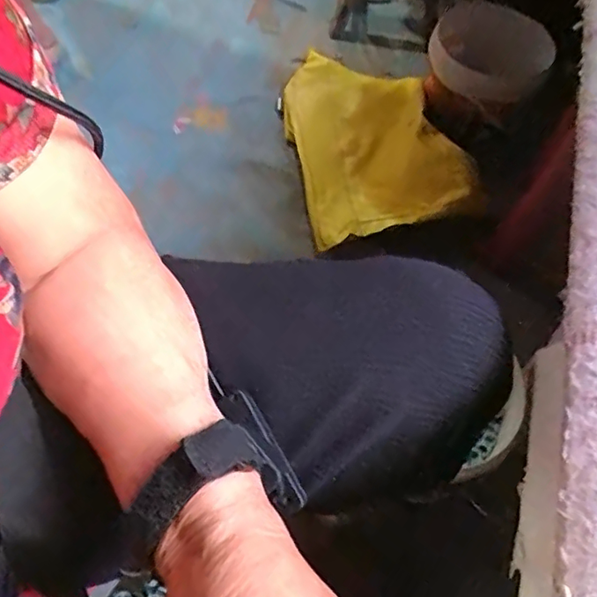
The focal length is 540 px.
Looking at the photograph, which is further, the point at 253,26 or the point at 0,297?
the point at 253,26

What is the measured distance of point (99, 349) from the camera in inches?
10.60

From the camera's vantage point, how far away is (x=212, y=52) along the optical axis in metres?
1.148

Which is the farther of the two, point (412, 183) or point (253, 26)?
point (253, 26)

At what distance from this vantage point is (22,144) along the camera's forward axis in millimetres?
243

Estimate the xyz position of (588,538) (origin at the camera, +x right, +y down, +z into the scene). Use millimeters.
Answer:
(120, 99, 221)

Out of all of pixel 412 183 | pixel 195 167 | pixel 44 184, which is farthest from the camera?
pixel 195 167

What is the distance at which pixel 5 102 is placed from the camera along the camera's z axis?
231 mm

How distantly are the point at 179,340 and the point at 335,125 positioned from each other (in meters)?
0.835

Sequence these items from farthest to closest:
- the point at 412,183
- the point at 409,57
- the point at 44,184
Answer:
the point at 409,57, the point at 412,183, the point at 44,184

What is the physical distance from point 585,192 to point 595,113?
0.074 metres

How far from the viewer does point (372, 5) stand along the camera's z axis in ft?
3.757

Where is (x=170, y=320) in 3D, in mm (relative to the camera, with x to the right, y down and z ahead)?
(-69, 12, 290)

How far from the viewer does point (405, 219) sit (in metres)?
0.837

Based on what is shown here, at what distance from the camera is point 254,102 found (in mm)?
1076

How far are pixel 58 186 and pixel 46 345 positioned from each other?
8.3 centimetres

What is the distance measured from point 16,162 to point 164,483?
0.526 feet

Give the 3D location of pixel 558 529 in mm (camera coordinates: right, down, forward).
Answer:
(112, 99, 230)

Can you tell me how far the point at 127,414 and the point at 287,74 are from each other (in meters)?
1.008

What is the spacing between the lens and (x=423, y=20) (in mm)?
1114

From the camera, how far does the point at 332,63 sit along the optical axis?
1070 mm

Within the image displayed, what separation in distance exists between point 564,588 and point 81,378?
0.769ft

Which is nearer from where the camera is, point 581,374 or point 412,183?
point 581,374
